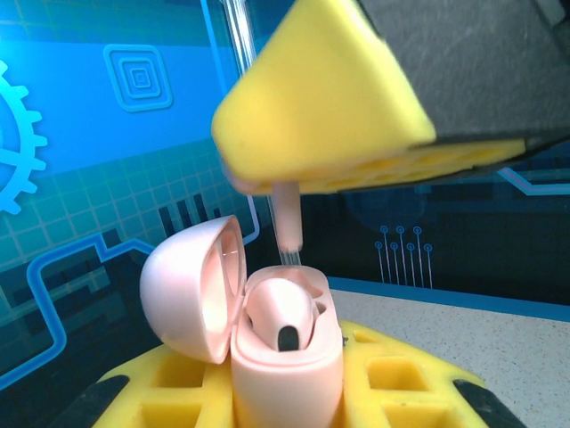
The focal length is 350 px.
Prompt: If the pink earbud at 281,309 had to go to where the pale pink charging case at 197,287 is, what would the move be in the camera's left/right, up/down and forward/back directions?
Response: 0.5 inches left, 0.2 inches up, 0.1 inches back.

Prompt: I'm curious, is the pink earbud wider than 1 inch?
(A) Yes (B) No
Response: (B)

